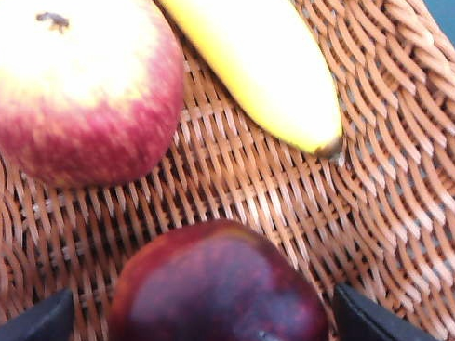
Q1. For the fingertips, which is closer: the basket at (422, 159) or the plum at (217, 322)?
[A] the basket
[B] the plum
A1. [B]

Q2. Robot, how far forward along the gripper's pointing direction is the apple at (73, 75) from your fingertips?
[A] 1.3 inches
[B] 0.8 inches
A2. [B]

Q3. need to line the fingers up with the apple at (73, 75), which way, left or right?
[A] right
[B] left
A3. [B]

Q4. To aim straight at the apple at (73, 75), how far up or down in the end effector's frame should the gripper travel?
[A] 2.4 inches down
[B] 2.4 inches up
A4. [B]

